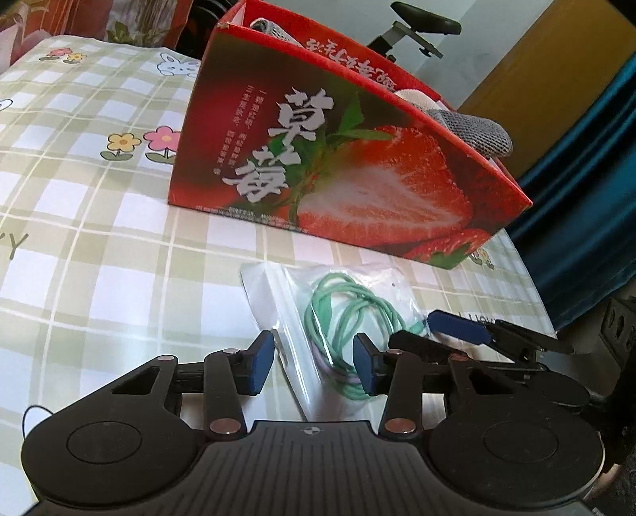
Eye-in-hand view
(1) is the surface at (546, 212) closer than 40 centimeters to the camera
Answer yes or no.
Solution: No.
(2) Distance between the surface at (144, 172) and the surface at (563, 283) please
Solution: 93.6 centimeters.
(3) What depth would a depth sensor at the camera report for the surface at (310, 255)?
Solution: 23.1 centimeters.
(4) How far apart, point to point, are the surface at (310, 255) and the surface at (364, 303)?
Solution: 5.6 centimeters.
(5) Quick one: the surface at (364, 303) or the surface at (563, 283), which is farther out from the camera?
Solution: The surface at (563, 283).
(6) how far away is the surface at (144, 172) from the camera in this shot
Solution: 19.4 centimeters.
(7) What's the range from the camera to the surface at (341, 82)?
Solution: 13.4 centimeters.
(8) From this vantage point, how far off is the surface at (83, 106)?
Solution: 19.3 centimeters.
